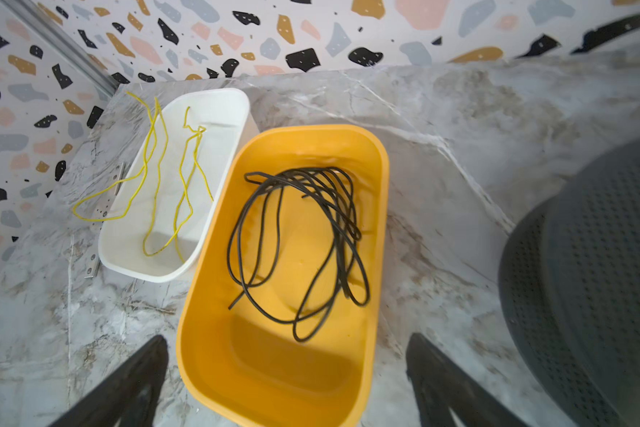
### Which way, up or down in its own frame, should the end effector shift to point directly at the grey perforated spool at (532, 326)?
Down

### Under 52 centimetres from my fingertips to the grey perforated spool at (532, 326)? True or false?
True

